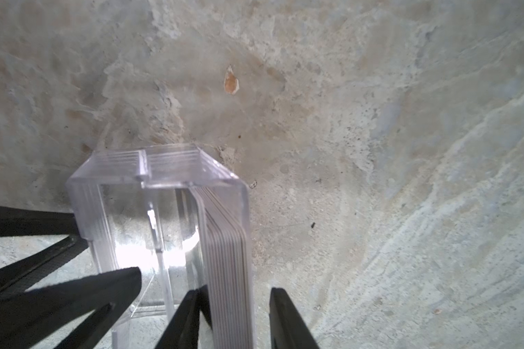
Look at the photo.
the credit cards @ (227, 262) from gripper fingertips: 3.6 centimetres.
